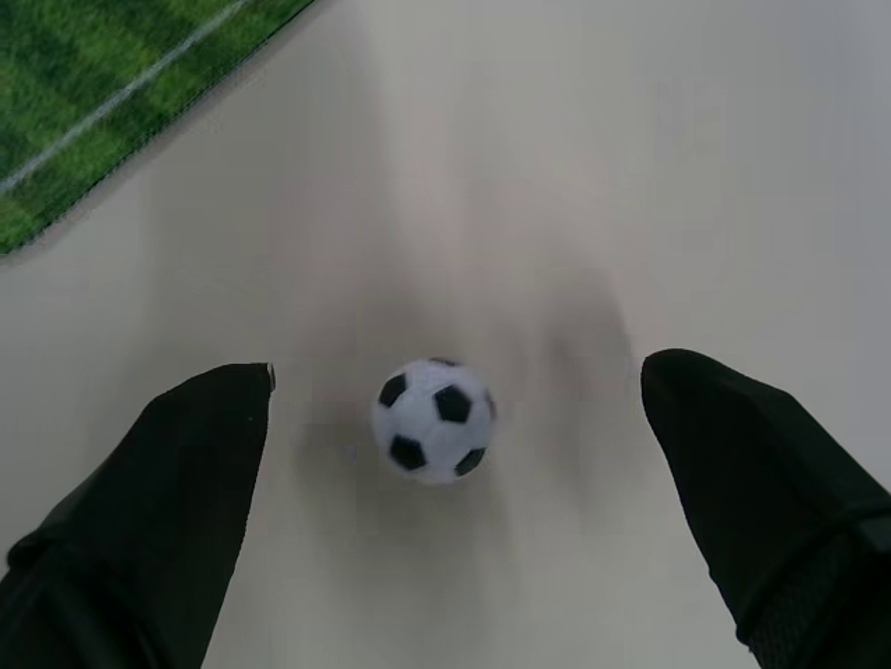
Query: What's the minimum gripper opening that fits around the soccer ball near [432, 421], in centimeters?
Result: about 2.3 centimeters
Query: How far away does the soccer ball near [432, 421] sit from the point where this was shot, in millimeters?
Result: about 96 millimeters
